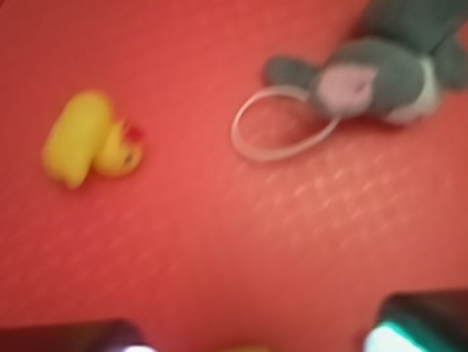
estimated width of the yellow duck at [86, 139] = 1.1 inches
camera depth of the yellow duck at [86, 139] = 5.4 inches
